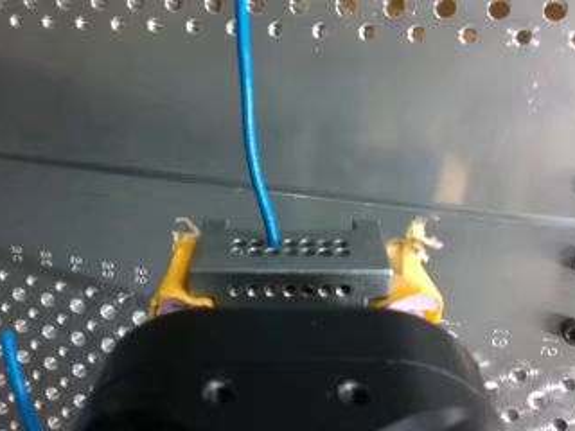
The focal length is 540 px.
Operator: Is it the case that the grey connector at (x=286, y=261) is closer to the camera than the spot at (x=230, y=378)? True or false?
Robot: False
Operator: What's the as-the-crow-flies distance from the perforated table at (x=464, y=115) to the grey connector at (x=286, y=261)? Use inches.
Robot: 5.4 in or so.
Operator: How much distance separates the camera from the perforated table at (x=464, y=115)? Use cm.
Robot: Approximately 22.1 cm.
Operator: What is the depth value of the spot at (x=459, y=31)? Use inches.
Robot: Depth: 8.5 in.
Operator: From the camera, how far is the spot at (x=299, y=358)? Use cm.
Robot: Approximately 7.7 cm.
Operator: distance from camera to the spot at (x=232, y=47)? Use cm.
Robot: The camera is 24.5 cm from the spot at (x=232, y=47).
